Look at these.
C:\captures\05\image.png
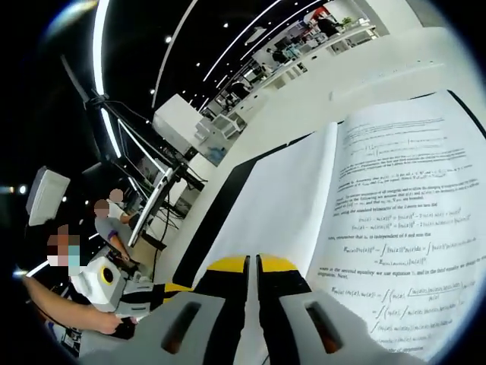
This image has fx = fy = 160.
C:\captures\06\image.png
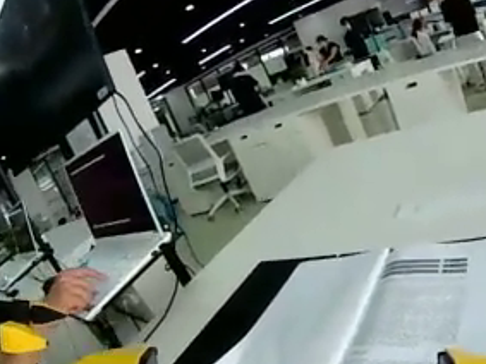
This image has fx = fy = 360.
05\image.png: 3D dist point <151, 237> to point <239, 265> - 1776 millimetres
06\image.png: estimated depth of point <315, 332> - 453 millimetres
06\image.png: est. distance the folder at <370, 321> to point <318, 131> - 2789 millimetres
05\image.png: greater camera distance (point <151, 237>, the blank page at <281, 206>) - point <151, 237>
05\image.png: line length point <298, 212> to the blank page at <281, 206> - 31 millimetres
